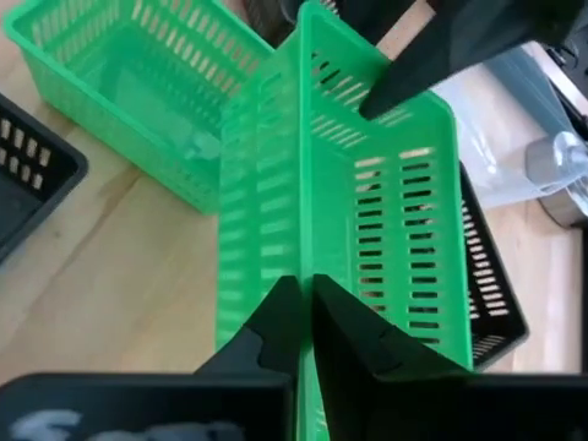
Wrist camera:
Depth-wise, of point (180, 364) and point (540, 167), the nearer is point (180, 364).
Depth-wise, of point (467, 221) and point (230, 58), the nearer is point (230, 58).
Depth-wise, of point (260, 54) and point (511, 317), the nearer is point (260, 54).
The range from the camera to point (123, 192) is 0.231 metres.
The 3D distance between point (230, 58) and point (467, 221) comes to 0.231 metres.
